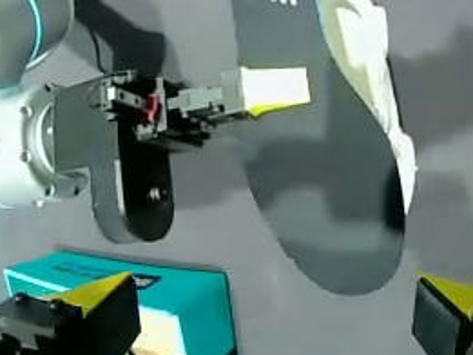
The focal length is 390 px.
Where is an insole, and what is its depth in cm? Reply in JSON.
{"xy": [319, 162], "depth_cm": 22.6}
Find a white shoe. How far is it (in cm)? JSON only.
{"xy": [352, 19], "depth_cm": 39.9}
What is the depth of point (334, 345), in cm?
49.3
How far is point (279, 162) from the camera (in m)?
0.231
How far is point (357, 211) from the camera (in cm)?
21.9
